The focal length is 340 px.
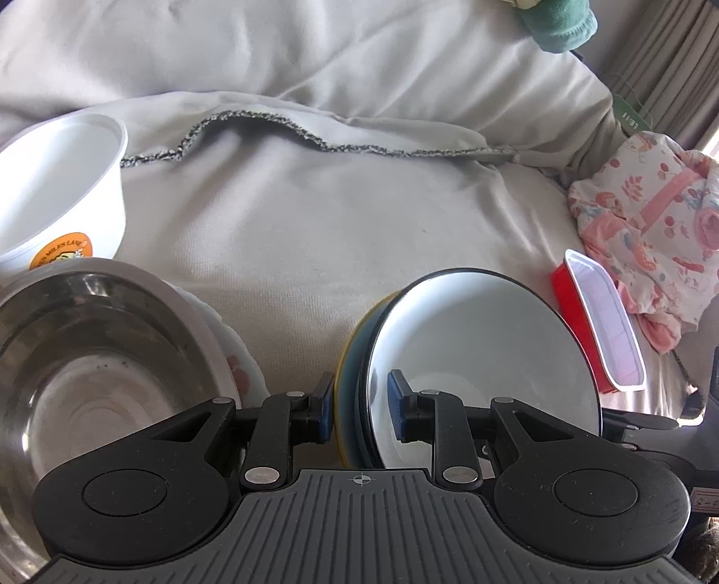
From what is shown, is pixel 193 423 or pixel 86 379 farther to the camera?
pixel 86 379

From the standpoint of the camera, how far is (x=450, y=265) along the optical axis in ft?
1.01

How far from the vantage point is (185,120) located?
0.30 meters

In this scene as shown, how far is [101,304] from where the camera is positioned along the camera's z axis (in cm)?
14.2

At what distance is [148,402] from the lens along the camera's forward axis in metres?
0.15

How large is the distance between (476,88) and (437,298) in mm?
456

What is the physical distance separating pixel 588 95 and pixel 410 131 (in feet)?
1.55

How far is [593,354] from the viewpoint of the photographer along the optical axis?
0.891 feet

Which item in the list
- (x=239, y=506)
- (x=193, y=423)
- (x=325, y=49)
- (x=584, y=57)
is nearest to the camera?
(x=239, y=506)

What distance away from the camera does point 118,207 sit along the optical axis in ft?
0.55

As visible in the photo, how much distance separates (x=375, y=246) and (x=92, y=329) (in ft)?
0.74

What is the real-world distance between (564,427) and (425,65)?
0.48 m

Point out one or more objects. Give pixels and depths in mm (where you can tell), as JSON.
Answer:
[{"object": "orange sticker", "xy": [63, 246]}, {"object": "steel bowl", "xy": [90, 359], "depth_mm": 147}, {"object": "floral plate", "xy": [237, 359], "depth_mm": 141}, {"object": "beige blanket", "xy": [337, 215], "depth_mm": 294}]

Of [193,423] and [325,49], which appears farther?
[325,49]

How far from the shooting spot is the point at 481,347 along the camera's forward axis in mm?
189

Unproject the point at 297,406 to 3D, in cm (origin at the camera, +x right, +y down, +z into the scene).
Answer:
(-1.9, 3.3, 9.7)

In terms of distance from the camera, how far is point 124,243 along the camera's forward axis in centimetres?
20.6

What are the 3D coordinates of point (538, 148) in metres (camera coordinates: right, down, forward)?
(0.373, -0.311, 0.587)
